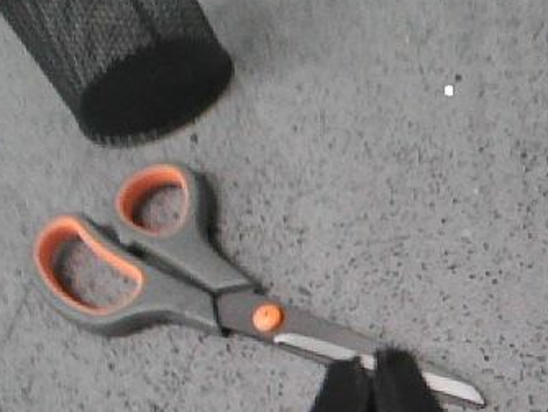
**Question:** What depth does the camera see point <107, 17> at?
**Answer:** Approximately 35.9 centimeters.

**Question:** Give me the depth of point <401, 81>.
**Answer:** Approximately 35.8 centimeters.

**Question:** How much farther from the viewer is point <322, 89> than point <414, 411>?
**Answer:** Approximately 28.2 centimeters.

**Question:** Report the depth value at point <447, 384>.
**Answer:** Approximately 24.4 centimeters.

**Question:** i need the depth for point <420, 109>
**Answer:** Approximately 34.0 centimeters.

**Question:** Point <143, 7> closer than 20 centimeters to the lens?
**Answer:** No.

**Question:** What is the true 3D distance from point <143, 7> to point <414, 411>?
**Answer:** Approximately 30.1 centimeters.

